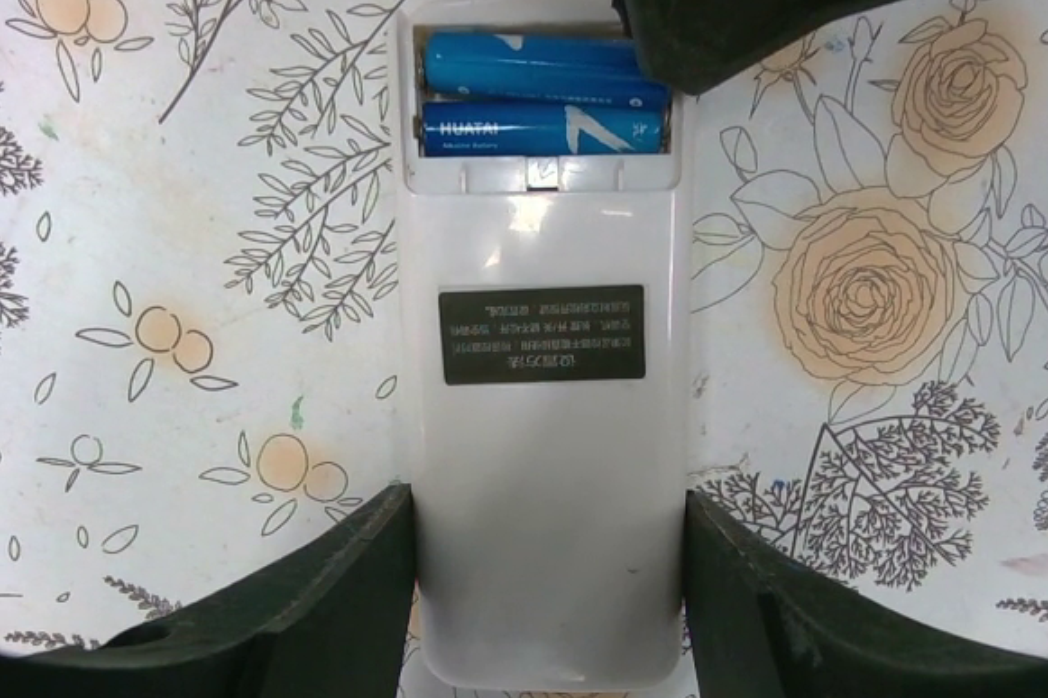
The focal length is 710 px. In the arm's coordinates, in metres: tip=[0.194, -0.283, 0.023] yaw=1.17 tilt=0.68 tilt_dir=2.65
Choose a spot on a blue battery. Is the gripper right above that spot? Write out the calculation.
Blue battery: pixel (576, 71)
Spot straight below the gripper: (549, 506)
Offset right in the image ≈ 0.004 m
Offset up in the image ≈ 0.082 m
Image right, in the arm's axes = (cos(yaw), sin(yaw)) = (cos(1.17), sin(1.17)) = (0.390, 0.921)
Image up, in the arm's axes = (-sin(yaw), cos(yaw)) = (-0.921, 0.390)
Move = offset right · image right + offset up · image up = 0.004 · (0.390, 0.921) + 0.082 · (-0.921, 0.390) = (-0.074, 0.036) m
New position = tip + move = (0.194, -0.283) + (-0.074, 0.036) = (0.120, -0.247) m
Distance to move = √((-0.074)² + 0.036²) = 0.082 m
Lined up (within 0.02 m)? 0.082 ≥ 0.02, so no
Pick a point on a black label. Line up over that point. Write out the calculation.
Black label: pixel (520, 334)
Spot straight below the gripper: (549, 506)
Offset right in the image ≈ -0.005 m
Offset up in the image ≈ 0.038 m
Image right, in the arm's axes = (cos(yaw), sin(yaw)) = (cos(1.17), sin(1.17)) = (0.390, 0.921)
Image up, in the arm's axes = (-sin(yaw), cos(yaw)) = (-0.921, 0.390)
Move = offset right · image right + offset up · image up = -0.005 · (0.390, 0.921) + 0.038 · (-0.921, 0.390) = (-0.037, 0.010) m
New position = tip + move = (0.194, -0.283) + (-0.037, 0.010) = (0.157, -0.273) m
Distance to move = √((-0.037)² + 0.010²) = 0.038 m
Lined up already (within 0.02 m)? 0.038 ≥ 0.02, so no
